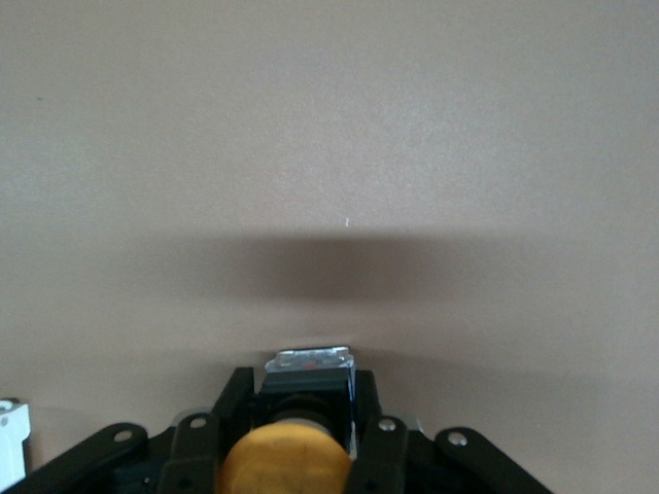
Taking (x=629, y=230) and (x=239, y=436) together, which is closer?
(x=239, y=436)

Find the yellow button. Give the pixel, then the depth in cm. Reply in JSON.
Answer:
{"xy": [293, 432], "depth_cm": 10.6}

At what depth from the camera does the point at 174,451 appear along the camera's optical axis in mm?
104

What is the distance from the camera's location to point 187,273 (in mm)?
185

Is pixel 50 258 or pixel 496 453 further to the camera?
pixel 50 258

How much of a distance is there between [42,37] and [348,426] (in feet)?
0.702

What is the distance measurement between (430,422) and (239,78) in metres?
0.177

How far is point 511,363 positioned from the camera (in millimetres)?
177

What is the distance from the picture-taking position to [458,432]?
0.355 feet

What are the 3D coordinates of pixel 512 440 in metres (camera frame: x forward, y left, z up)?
(0.180, -0.082, -0.088)

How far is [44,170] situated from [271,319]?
12.8 centimetres

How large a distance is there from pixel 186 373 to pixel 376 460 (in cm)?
12.4

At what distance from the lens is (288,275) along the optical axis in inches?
7.14

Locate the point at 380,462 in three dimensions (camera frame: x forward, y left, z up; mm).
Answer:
(94, -12, -51)

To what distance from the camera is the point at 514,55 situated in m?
0.164

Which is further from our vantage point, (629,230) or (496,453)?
(629,230)

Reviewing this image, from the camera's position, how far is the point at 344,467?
0.336ft

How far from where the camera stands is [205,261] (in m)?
0.184
